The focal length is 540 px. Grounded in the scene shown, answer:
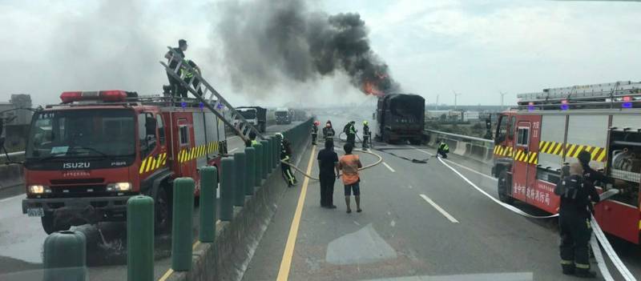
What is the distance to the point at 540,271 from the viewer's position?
22.0ft

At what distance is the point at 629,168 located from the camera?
7.37 metres

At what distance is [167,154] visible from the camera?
956 centimetres

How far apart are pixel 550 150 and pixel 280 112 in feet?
211

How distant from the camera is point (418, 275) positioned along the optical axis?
6.46m

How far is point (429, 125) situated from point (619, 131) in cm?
3910

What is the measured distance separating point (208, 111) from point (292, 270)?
694cm

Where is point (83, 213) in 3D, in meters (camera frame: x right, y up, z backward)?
(-3.42, -1.05, -7.80)

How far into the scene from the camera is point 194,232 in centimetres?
859

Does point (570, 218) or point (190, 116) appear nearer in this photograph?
point (570, 218)

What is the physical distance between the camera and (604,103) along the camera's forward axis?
8195mm

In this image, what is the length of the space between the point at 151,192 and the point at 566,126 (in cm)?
683

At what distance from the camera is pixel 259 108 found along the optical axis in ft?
153

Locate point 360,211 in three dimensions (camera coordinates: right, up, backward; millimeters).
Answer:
(797, -1433, -10852)

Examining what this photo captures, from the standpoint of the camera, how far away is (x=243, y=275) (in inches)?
254

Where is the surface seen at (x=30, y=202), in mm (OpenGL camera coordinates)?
(-4174, -901, -7781)

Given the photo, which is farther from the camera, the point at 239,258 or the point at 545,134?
the point at 545,134

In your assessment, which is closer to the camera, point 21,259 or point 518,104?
point 21,259

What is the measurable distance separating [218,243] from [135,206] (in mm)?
2041

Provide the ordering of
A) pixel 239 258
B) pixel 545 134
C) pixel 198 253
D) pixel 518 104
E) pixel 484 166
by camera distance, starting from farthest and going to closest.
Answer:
1. pixel 484 166
2. pixel 518 104
3. pixel 545 134
4. pixel 239 258
5. pixel 198 253

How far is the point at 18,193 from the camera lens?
13953 millimetres

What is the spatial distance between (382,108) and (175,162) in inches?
1022

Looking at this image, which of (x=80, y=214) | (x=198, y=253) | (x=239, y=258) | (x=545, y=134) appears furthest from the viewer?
(x=545, y=134)
